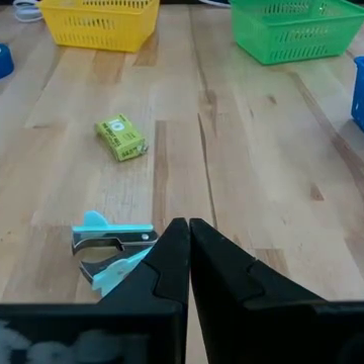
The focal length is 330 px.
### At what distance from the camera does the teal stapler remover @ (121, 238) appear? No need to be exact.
8 in

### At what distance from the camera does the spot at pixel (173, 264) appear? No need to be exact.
3 in

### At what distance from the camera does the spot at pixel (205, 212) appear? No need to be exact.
10 in

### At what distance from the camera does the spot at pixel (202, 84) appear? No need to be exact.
15 in

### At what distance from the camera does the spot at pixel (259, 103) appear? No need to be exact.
14 in

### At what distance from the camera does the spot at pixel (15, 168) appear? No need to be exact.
11 in

